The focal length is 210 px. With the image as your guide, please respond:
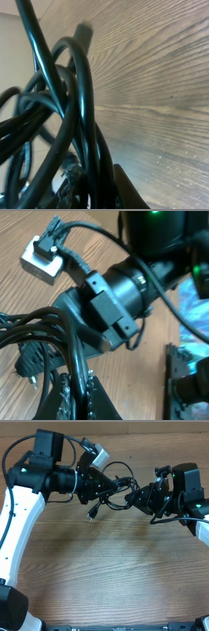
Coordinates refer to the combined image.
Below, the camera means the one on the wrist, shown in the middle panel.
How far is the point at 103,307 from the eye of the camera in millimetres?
168

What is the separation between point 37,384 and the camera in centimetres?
37.1

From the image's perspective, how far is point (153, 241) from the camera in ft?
0.62

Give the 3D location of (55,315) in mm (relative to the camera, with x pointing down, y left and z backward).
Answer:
(0, 30, -123)

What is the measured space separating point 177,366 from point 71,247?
0.48 m

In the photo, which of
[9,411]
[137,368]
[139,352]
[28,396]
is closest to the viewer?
[9,411]

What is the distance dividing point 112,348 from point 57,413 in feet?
0.38

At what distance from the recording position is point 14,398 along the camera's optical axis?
1.112 ft

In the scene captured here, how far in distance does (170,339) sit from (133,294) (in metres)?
0.53

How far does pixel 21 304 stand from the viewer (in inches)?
17.25

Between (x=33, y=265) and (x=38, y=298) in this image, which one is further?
(x=38, y=298)

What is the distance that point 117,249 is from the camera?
0.81 metres

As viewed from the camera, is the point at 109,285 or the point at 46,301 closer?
the point at 109,285

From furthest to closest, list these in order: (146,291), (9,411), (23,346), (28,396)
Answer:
(28,396) > (9,411) > (146,291) > (23,346)

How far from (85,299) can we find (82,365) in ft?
0.34

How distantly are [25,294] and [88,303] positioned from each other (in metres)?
0.34

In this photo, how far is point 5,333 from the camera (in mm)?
138

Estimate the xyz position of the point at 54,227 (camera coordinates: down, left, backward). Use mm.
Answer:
(-85, 48, -193)

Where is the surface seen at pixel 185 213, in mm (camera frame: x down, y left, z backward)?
(-87, -68, -181)

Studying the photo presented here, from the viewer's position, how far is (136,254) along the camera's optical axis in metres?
0.21

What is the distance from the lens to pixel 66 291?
181mm

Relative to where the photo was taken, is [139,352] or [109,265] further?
[109,265]

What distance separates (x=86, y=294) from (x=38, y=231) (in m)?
0.52
